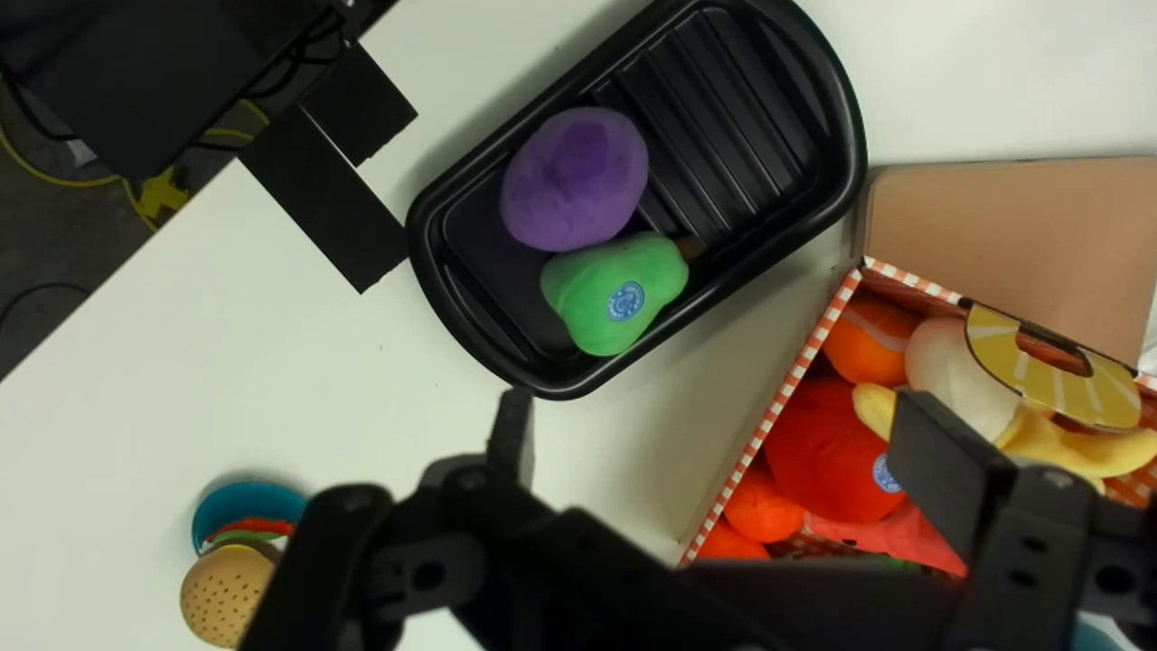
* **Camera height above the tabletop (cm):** 40
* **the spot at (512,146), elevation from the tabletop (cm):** 3
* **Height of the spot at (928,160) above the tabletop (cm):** 0
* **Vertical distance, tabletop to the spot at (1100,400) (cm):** 15
